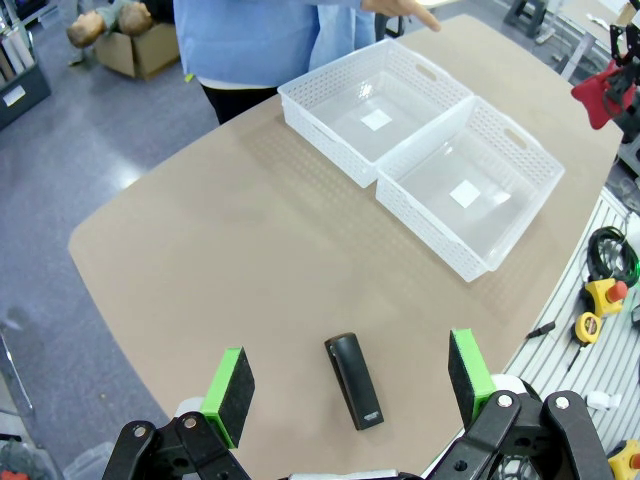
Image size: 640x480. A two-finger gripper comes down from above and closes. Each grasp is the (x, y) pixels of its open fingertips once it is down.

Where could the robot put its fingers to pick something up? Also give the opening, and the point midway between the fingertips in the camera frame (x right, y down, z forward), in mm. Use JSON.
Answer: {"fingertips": [[332, 387], [372, 373]], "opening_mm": 53, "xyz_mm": [39, 164, 421]}

